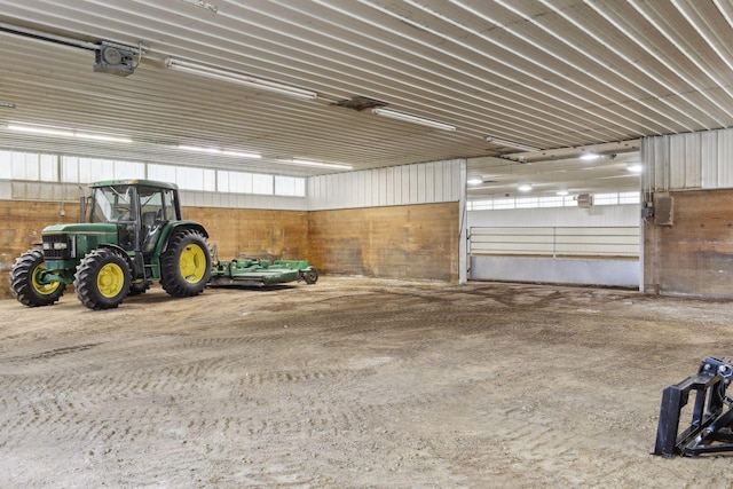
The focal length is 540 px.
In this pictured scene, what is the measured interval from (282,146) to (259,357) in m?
8.69

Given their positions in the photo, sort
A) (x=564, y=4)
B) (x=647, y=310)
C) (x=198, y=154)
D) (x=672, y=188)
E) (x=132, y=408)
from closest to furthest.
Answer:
(x=132, y=408), (x=564, y=4), (x=647, y=310), (x=672, y=188), (x=198, y=154)

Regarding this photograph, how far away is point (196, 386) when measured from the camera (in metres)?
5.04

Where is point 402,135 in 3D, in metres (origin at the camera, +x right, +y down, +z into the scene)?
(0.85, -2.56, 12.71)

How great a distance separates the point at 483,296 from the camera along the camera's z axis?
12.8m

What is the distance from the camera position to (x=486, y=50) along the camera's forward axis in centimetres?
718

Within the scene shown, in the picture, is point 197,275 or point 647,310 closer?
point 647,310

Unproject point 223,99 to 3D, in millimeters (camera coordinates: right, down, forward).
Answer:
(-2481, -2531, 9406)

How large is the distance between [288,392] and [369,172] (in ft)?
46.6

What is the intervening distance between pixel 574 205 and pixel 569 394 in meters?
26.2

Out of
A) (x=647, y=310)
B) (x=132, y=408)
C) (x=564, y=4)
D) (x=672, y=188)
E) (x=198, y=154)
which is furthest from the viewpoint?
(x=198, y=154)

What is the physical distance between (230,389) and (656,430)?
11.3 feet

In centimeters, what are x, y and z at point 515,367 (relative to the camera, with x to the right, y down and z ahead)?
(159, 131, 576)

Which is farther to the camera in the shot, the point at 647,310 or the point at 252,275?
the point at 252,275

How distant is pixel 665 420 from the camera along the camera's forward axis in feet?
11.0

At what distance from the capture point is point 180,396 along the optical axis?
4.71m

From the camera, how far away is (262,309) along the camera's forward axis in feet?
34.0

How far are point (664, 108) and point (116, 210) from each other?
1132 cm

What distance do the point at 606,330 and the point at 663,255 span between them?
5850 mm

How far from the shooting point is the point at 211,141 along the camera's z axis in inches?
522

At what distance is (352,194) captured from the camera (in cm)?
1900

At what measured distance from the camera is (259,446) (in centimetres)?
357

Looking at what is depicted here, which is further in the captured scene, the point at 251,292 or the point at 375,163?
the point at 375,163
